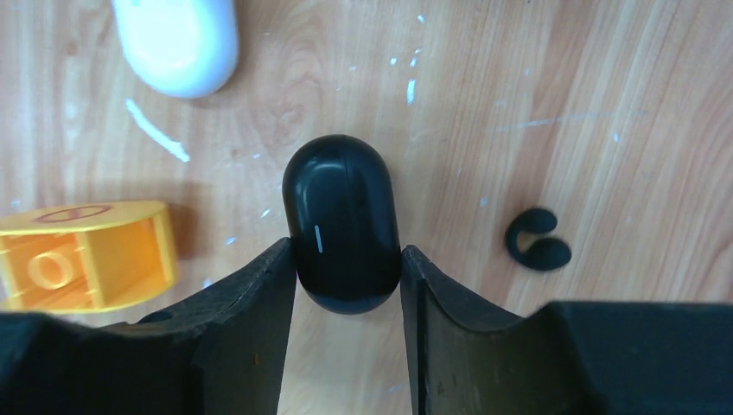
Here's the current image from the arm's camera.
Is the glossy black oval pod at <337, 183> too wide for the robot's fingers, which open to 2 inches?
No.
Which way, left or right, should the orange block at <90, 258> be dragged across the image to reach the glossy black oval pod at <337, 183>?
right
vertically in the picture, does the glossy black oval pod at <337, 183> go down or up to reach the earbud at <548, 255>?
down
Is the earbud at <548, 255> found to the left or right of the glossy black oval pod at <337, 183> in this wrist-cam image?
right
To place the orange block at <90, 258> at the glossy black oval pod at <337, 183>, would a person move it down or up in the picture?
up
